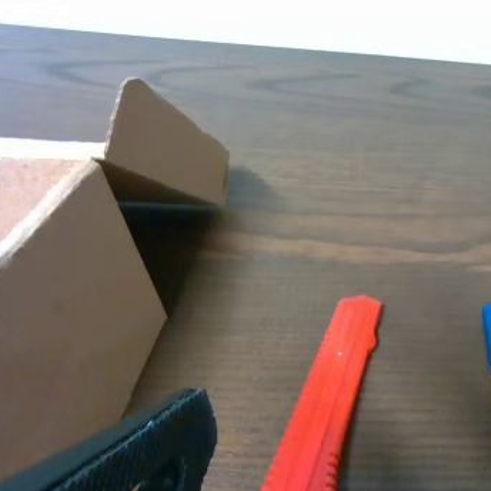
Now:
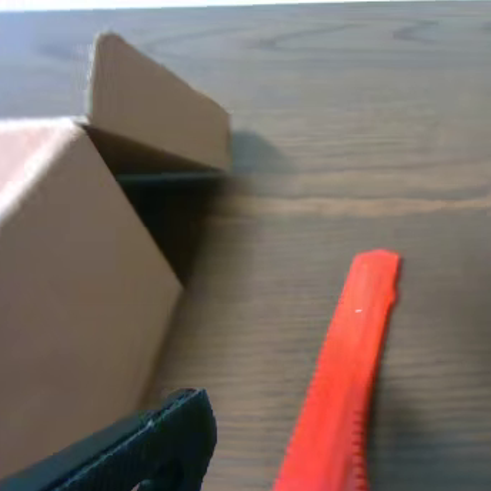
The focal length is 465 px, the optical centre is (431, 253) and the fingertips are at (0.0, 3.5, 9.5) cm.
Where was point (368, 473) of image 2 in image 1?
out of view
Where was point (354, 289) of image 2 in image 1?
[337, 332]
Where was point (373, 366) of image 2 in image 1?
[350, 410]
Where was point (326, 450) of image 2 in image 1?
[301, 490]
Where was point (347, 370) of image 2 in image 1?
[325, 411]
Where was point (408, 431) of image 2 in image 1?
[380, 477]
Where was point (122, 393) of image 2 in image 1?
[102, 414]
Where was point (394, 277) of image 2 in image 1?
[375, 323]
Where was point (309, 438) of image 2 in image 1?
[284, 477]
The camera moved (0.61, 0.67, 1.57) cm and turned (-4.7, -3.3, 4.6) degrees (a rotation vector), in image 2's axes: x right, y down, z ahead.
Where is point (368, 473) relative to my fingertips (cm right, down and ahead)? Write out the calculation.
Same point in image 1: out of view, so can't triangulate
Estimated depth ≈ 18.1 cm
Right of the camera = (x - centre x) * depth / focal length = (368 - 431) * 18.1 / 465 = -2.5 cm
Down from the camera = (y - centre y) * depth / focal length = (473 - 253) * 18.1 / 465 = 8.6 cm
From the fingertips = (right, down, depth) - fingertips = (-2.5, 8.6, 18.1) - (0.0, 3.5, 9.5) = (-2.5, 5.1, 8.6) cm
Between the fingers? no
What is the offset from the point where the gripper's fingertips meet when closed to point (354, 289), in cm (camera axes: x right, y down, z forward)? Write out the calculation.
Same point in image 1: (337, 332)
Lens distortion: small
With the camera's turn undone = (337, 332) rotated by (4.7, 3.3, -4.6) degrees = (370, 299)
Parallax in x = 370 - 354 = 16 px
Pixels from centre = 370 - 431 = -61 px
Depth = (focal length * move right - pixels from centre * move ahead) / parallax = (465 * 0.61 - (-61) * 1.57) / 16 = (283.65 - (-95.77)) / 16 = 379.42 / 16 = 23.7 cm
Right of the camera = (x - centre x) * depth / focal length = (354 - 431) * 23.7 / 465 = -3.9 cm
Down from the camera = (y - centre y) * depth / focal length = (289 - 253) * 23.7 / 465 = 1.8 cm
From the fingertips = (right, down, depth) - fingertips = (-3.9, 1.8, 23.7) - (0.0, 3.5, 9.5) = (-3.9, -1.7, 14.2) cm
Between the fingers? no
